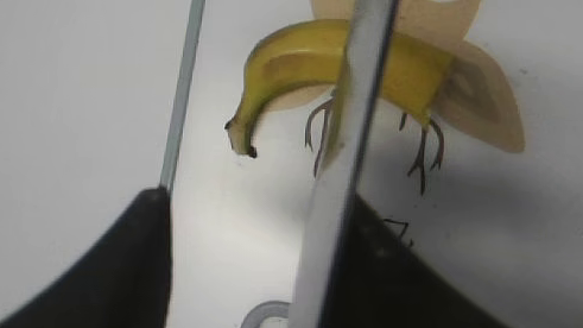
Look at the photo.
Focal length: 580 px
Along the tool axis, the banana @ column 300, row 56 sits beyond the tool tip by 168 millimetres.
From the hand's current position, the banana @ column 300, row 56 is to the right.
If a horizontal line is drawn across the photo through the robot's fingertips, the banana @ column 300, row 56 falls above it.
